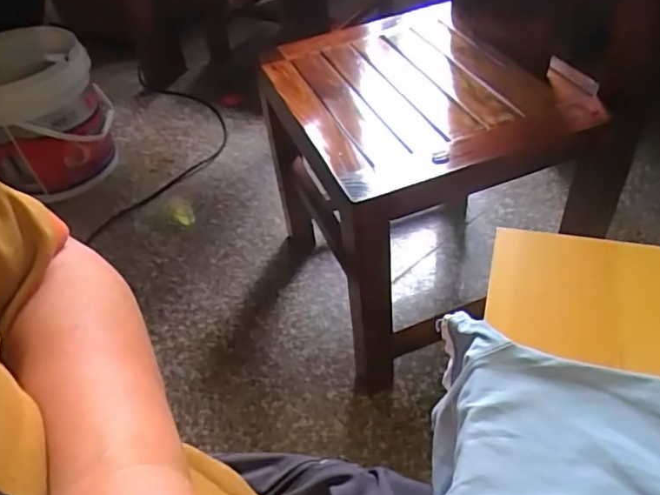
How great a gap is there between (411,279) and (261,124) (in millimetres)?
724

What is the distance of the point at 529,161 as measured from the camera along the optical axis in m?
0.686

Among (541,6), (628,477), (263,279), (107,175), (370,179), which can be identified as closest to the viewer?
(628,477)

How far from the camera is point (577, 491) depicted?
0.790ft

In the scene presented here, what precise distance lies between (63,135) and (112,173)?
0.608 feet

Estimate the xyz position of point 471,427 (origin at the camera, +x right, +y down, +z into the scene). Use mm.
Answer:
(68, 86, 266)

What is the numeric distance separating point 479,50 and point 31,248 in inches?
29.82

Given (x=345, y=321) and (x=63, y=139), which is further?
(x=63, y=139)

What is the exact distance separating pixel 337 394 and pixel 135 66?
5.208ft

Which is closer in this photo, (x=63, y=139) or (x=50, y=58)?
(x=63, y=139)

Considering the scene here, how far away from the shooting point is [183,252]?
1.211 meters

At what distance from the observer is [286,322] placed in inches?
40.54

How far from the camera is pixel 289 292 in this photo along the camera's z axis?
3.542 feet

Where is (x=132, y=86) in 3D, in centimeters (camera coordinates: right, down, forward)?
(-73.3, -59.7, 207.5)

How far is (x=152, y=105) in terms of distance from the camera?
69.78 inches

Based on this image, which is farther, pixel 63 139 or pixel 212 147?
pixel 212 147

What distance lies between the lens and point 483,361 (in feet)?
0.952

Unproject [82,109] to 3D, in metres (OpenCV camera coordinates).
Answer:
(-0.612, -0.341, 1.381)

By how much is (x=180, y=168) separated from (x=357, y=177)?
935mm

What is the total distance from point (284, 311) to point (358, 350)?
7.16 inches

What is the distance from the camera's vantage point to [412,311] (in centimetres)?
101.5

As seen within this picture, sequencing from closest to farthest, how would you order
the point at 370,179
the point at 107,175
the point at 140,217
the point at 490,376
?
the point at 490,376 < the point at 370,179 < the point at 140,217 < the point at 107,175

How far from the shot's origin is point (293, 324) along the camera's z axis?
3.369 ft
